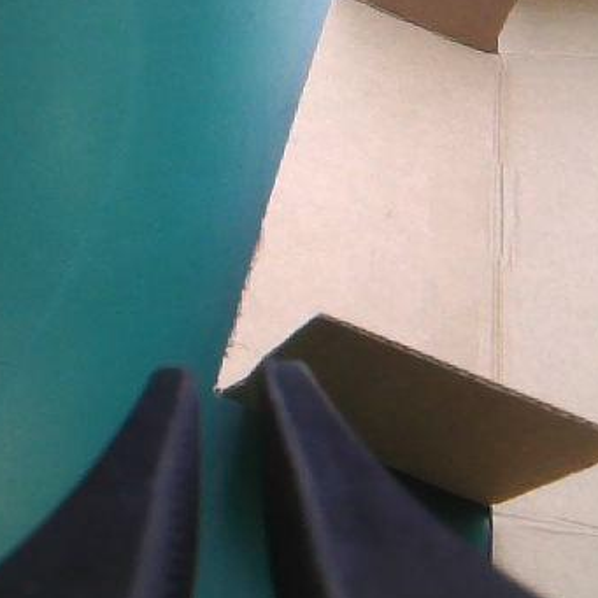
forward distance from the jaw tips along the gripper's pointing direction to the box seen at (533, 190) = 10 inches
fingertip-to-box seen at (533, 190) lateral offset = Right 6 inches
